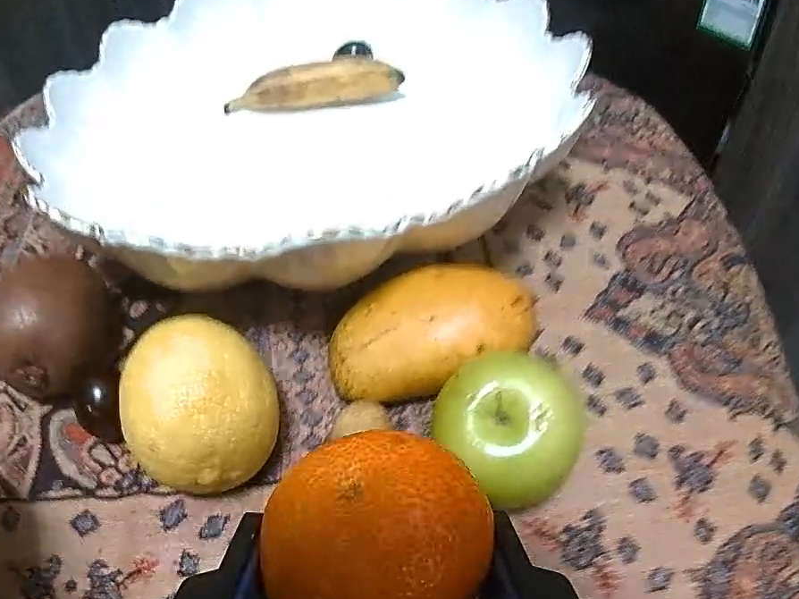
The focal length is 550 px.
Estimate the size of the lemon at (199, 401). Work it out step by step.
True size ≈ 5.8 cm
Edges: (199, 315), (199, 493)
Size in the image = 493 - 315 = 178 px
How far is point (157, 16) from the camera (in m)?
0.53
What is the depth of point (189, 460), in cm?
16.1
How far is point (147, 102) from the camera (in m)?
0.29
